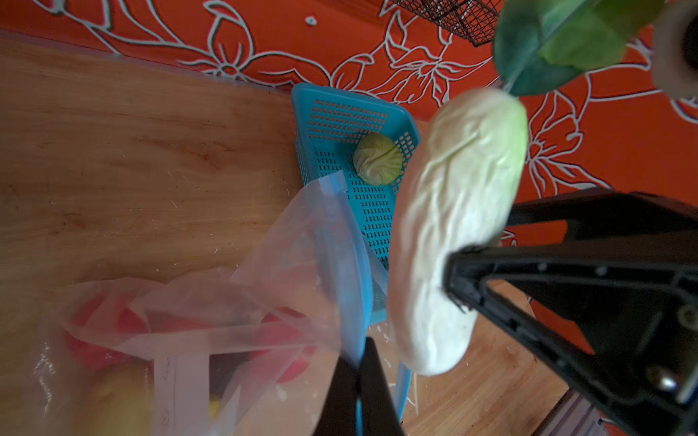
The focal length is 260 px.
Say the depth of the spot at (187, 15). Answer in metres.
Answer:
0.388 metres
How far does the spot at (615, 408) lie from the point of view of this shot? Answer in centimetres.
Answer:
8.7 centimetres
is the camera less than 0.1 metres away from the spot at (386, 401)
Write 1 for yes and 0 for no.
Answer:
1
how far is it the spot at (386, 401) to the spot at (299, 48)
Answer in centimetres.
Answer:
55.2 centimetres
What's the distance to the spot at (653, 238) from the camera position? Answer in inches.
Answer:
3.2 inches
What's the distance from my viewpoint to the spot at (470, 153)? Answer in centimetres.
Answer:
9.5 centimetres
